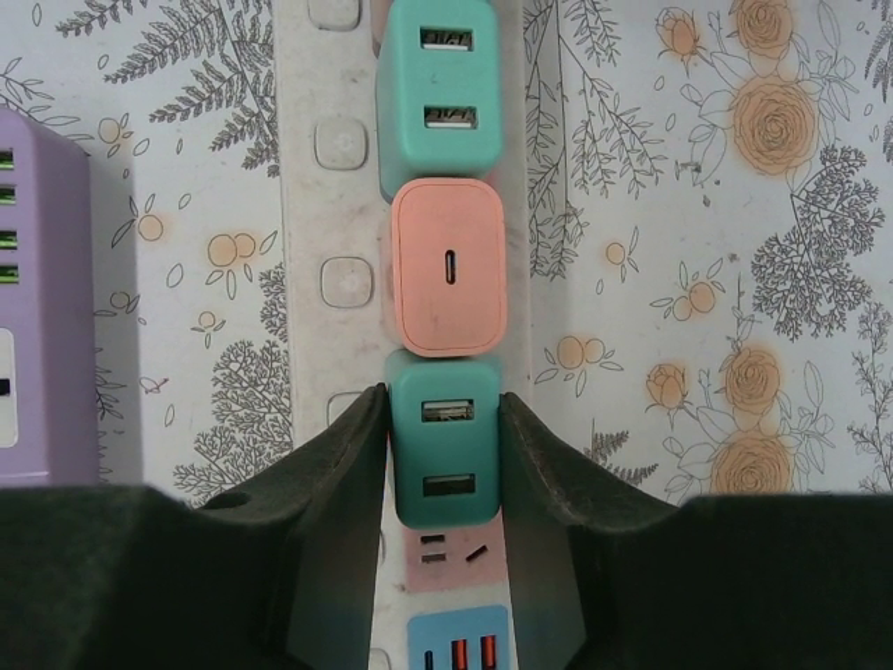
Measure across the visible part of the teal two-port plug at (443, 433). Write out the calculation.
Physical size ≈ 4.0 cm
Endpoints: (443, 360), (445, 527)
Apparent size = √((445 - 443)² + (527 - 360)²) = 167 px
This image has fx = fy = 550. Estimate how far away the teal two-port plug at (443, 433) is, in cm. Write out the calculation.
Distance from the camera = focal length × physical size / apparent size = 550 × 4.0 / 167 = 13.2 cm
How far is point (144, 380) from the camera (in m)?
0.187
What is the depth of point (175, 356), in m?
0.188
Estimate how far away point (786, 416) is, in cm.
23.4
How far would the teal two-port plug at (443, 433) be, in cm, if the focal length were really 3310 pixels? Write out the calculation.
Distance from the camera = focal length × physical size / apparent size = 3310 × 4.0 / 167 = 79.3 cm
